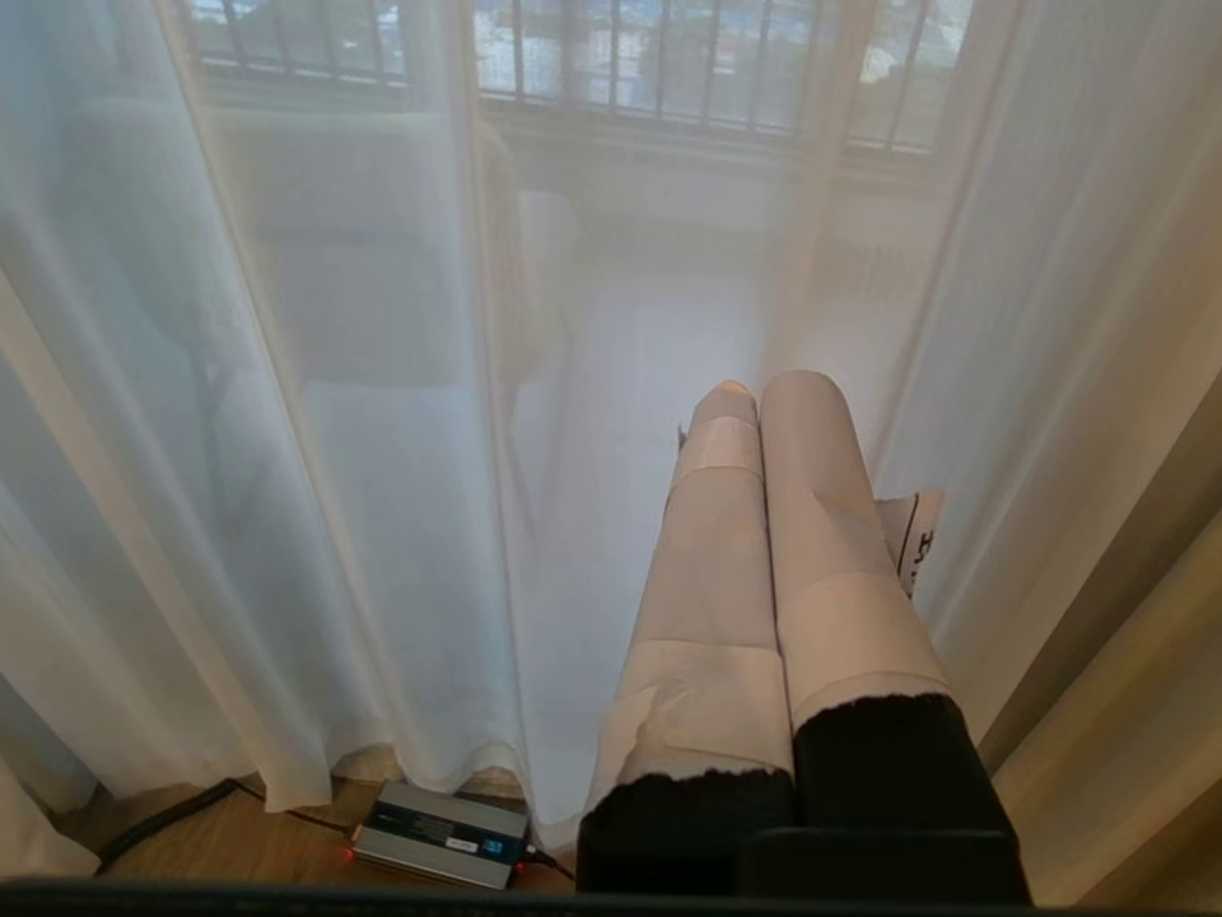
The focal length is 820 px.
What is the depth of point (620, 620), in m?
0.83
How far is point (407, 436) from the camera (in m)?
0.70
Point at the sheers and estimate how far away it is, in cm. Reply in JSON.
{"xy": [256, 446], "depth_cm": 71.8}
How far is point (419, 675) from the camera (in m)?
0.98
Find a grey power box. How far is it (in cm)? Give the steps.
Location: (441, 834)
Edges: (366, 816), (524, 856)
Span in the image = sqrt((524 - 366)**2 + (856 - 816)**2) = 163 px
Real span ~ 22.3 cm
Distance from the camera = focal length * real span / span in the image = 820 * 22.3 / 163 = 112.2 cm
